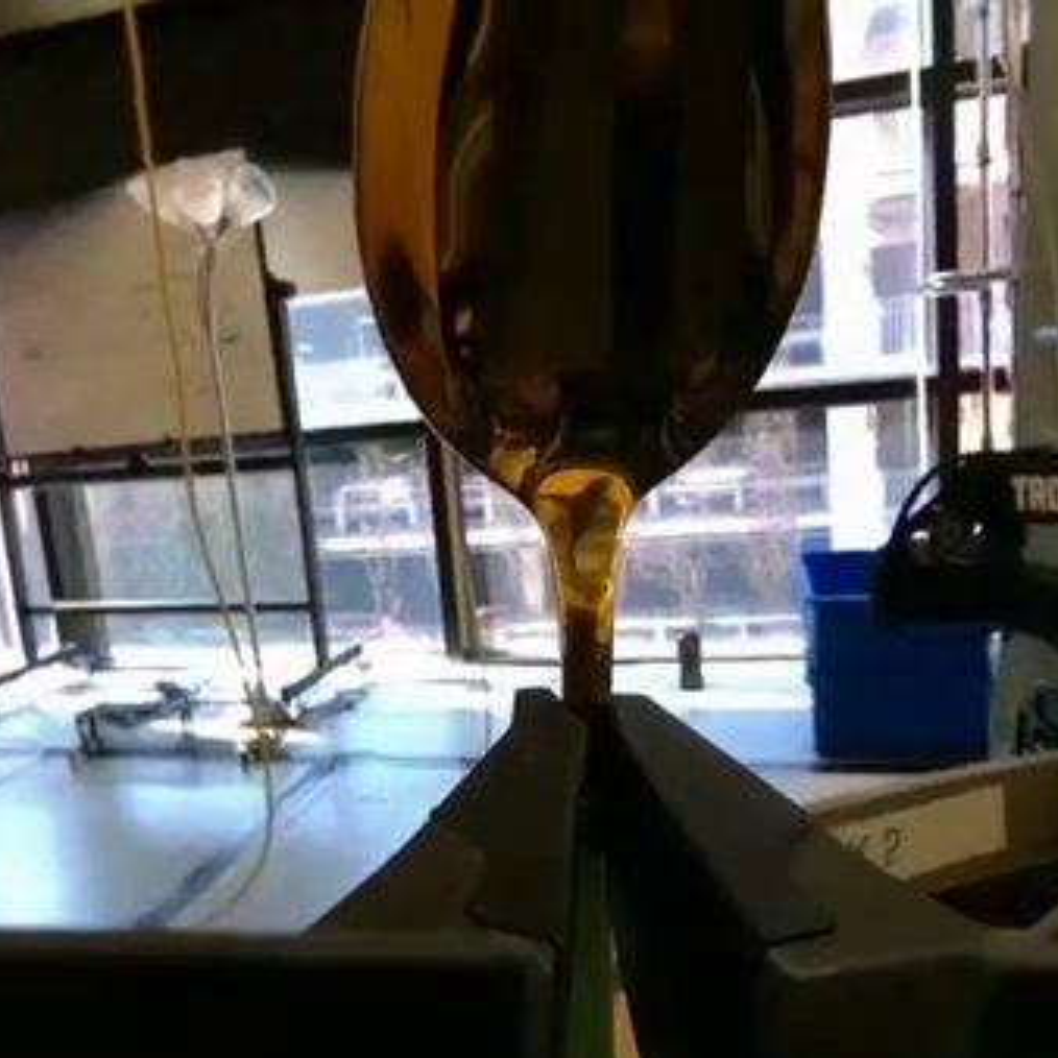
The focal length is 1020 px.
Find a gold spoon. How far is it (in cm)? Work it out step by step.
Pixel: (590, 129)
Edge pixels: (392, 355), (771, 355)
Size in the image = 771 − 392 = 379 px
Physical size ≈ 3.9 cm
Depth = focal length × physical size / size in the image = 1020 × 3.9 / 379 = 10.5 cm
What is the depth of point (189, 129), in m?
3.191
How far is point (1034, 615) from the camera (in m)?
0.587
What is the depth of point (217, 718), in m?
3.233
